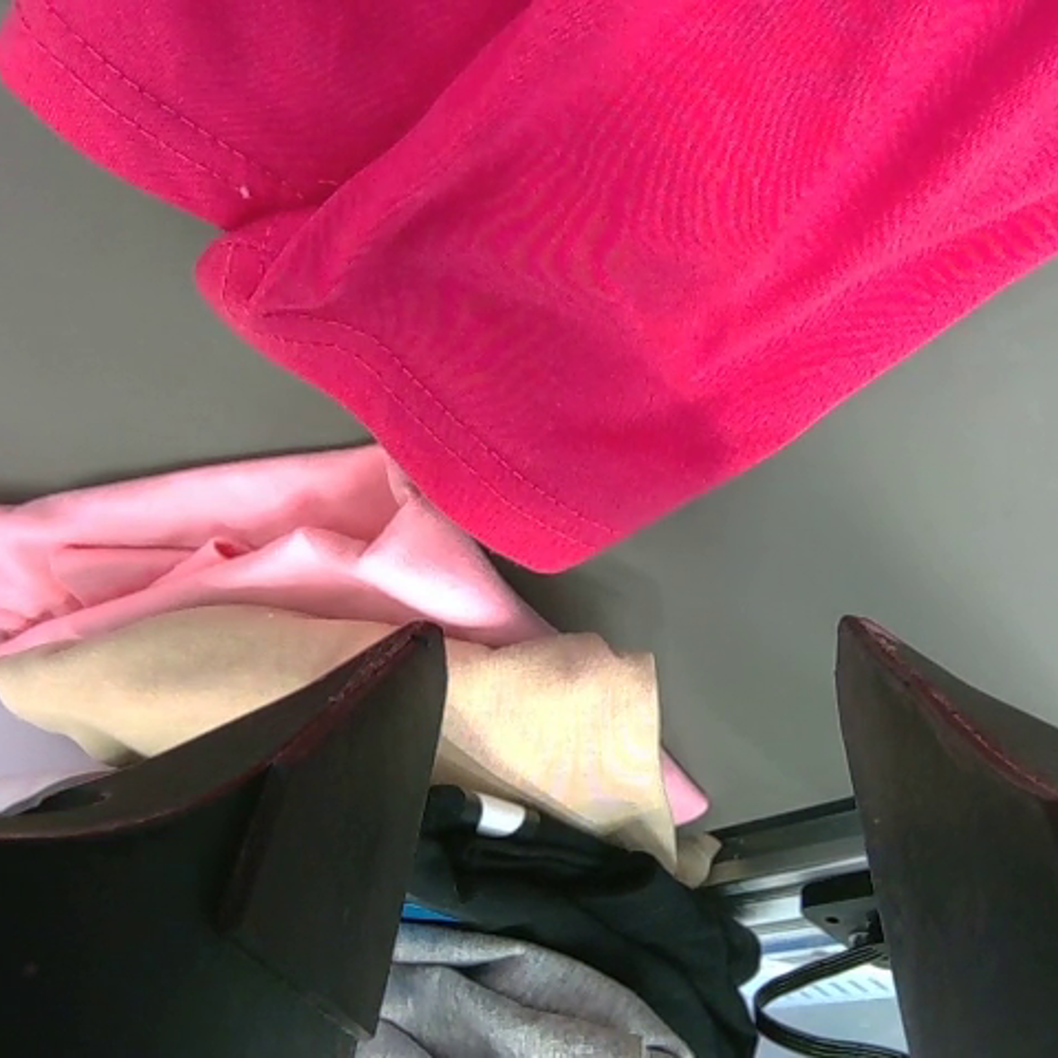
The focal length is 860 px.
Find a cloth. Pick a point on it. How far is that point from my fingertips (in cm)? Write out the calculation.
Where the fingertips would meet: pixel (636, 641), depth ~ 14.9 cm
Cloth: pixel (554, 887), depth ~ 22.8 cm
Ahead = object depth - fingertip depth = 22.8 - 14.9 = 7.9 cm
Right of the fingertips ~ -2.1 cm
Down from the fingertips ~ 7.6 cm
Straight-line distance = sqrt(ahead**2 + right**2 + down**2) = sqrt(7.9**2 + (-2.1)**2 + 7.6**2) = 11.2 cm
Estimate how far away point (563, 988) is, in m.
0.227
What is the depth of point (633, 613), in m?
0.246
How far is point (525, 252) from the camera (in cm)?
14.9
